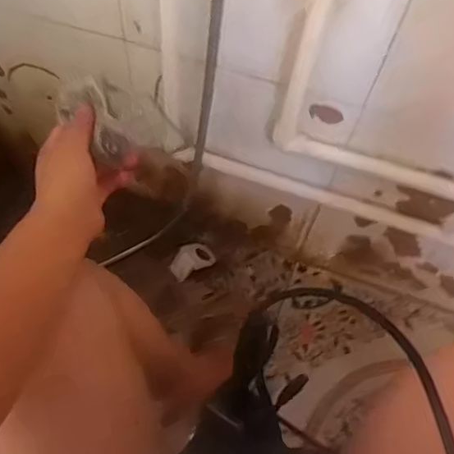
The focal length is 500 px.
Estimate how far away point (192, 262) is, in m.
0.914
